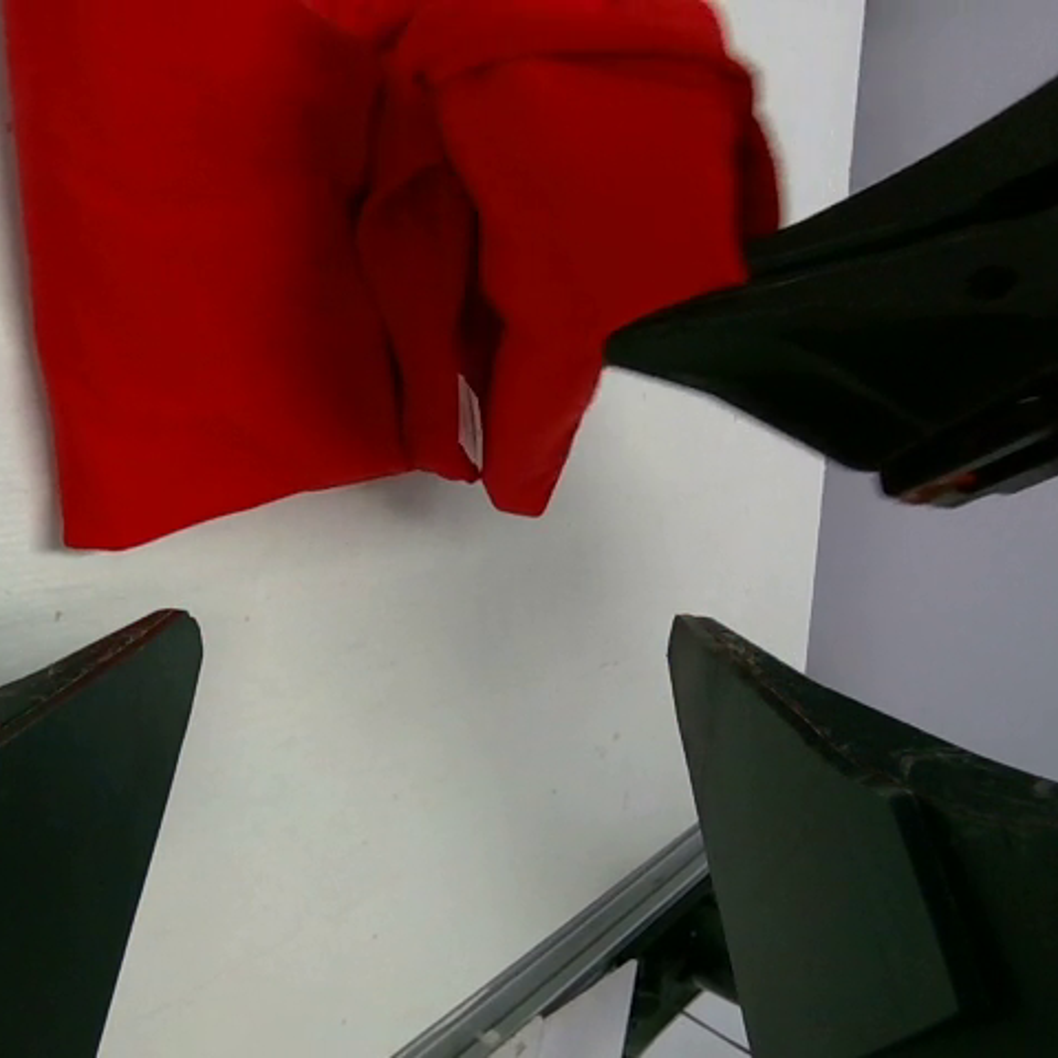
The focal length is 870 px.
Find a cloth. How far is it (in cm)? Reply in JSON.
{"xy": [342, 236], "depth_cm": 27.8}
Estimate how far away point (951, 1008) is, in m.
0.068
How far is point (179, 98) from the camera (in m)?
0.228
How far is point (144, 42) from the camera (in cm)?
22.0
